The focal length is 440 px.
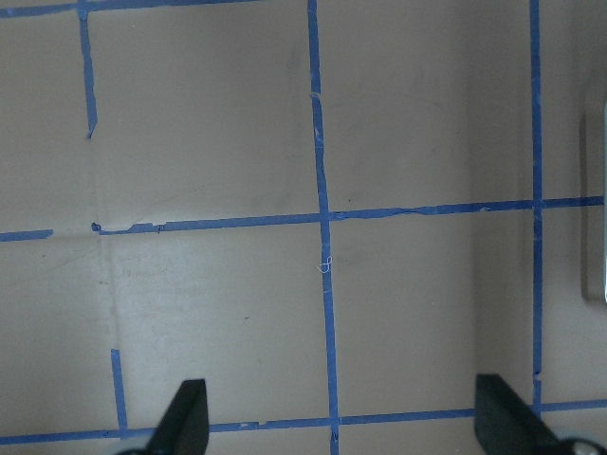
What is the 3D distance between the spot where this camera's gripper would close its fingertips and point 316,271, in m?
0.34

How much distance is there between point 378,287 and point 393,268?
0.088ft

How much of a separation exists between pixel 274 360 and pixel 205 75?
325 millimetres

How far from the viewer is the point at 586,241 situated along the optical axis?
1.621ft

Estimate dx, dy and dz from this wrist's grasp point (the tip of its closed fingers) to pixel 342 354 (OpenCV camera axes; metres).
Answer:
(0.031, 0.088, 0.345)

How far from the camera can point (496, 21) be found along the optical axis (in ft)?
1.54

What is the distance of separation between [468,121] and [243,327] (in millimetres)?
337

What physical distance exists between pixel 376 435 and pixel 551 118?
409 millimetres

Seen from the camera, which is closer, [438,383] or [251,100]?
[251,100]

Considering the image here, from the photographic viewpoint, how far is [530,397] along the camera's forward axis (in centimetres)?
51.3

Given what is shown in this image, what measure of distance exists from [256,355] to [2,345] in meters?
0.29

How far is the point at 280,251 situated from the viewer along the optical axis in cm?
49.2

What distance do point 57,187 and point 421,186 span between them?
399 mm

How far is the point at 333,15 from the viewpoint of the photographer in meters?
0.47

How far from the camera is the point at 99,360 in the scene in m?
0.50

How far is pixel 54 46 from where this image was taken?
467 millimetres

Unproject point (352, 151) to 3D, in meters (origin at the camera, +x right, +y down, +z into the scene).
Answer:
(0.051, -0.083, 0.481)

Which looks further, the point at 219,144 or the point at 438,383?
the point at 438,383

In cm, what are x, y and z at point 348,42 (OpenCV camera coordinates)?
(4.6, -19.7, 46.9)

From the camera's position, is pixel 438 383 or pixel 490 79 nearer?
pixel 490 79

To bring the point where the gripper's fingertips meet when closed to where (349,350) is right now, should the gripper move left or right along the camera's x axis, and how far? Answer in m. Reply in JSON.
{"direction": "right", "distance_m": 0.039}

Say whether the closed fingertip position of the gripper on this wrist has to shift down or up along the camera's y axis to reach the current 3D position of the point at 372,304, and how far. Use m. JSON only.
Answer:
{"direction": "down", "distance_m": 0.030}

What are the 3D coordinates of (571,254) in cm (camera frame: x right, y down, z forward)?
(30.0, 3.0, 49.6)

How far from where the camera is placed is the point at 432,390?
51.1cm

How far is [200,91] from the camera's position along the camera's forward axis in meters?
0.47
